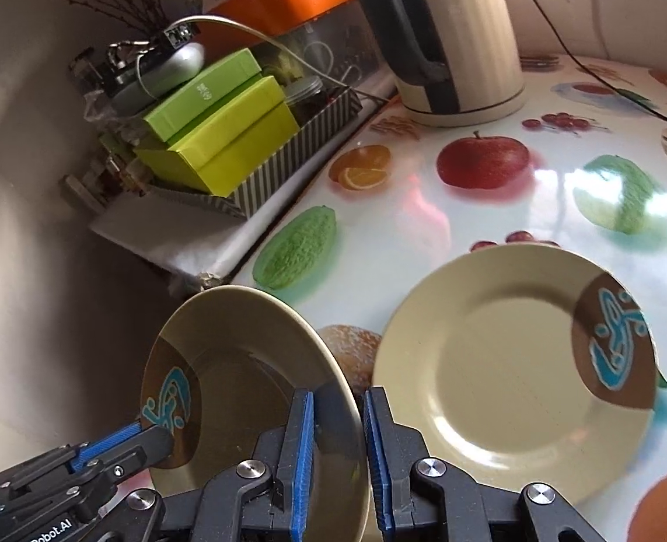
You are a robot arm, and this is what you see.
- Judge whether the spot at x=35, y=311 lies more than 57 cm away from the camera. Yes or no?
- Yes
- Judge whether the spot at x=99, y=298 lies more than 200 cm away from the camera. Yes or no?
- No
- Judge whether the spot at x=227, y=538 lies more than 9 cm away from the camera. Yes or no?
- No
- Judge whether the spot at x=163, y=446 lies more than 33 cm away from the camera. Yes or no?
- No
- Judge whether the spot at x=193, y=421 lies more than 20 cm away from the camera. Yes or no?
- No
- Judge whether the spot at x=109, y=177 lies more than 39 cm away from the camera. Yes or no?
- Yes
